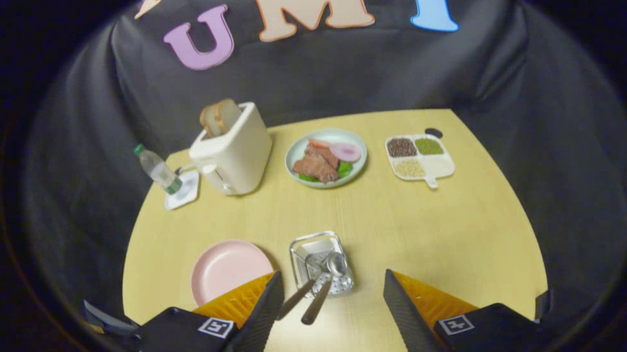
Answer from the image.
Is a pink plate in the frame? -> Yes.
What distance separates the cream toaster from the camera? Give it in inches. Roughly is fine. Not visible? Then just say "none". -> 16 inches.
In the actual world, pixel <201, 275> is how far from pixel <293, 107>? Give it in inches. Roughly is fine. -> 26 inches.
